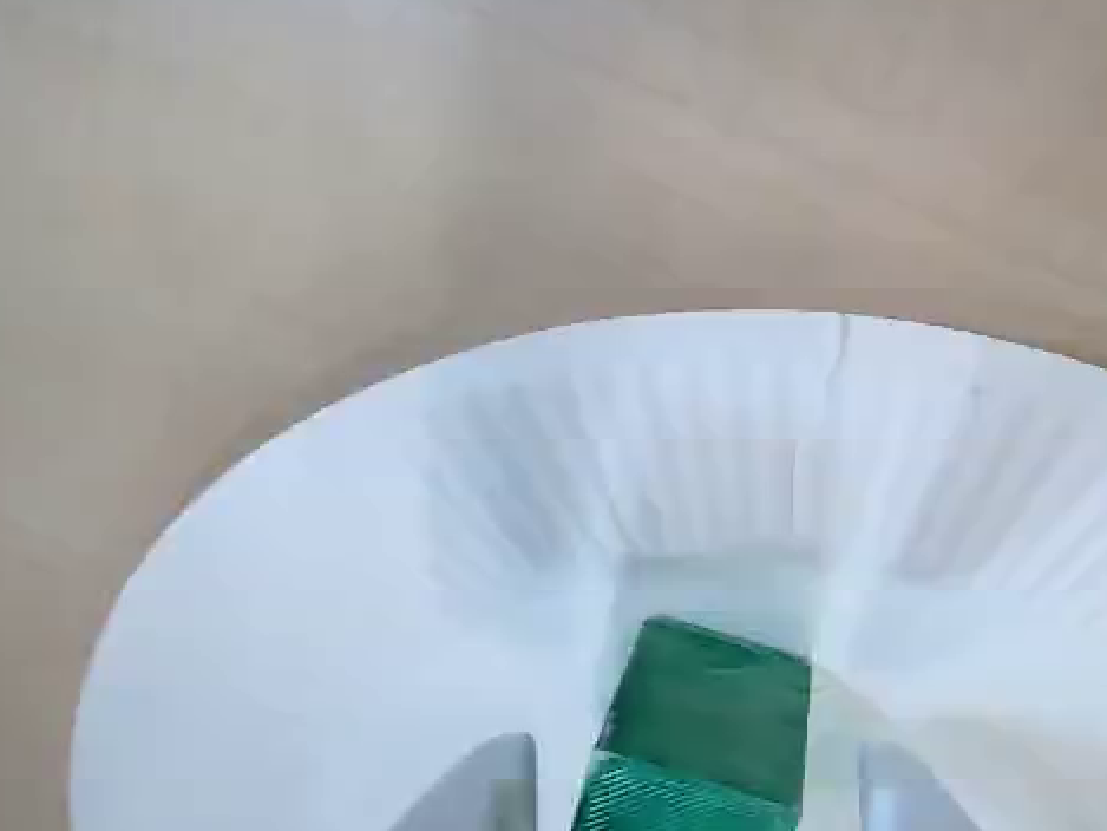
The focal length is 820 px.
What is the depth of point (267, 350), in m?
0.098
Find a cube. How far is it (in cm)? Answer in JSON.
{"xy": [688, 775], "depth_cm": 8.7}
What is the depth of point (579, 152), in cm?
8.4
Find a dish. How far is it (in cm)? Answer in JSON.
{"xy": [1101, 553], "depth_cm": 9.3}
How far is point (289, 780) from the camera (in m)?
0.126
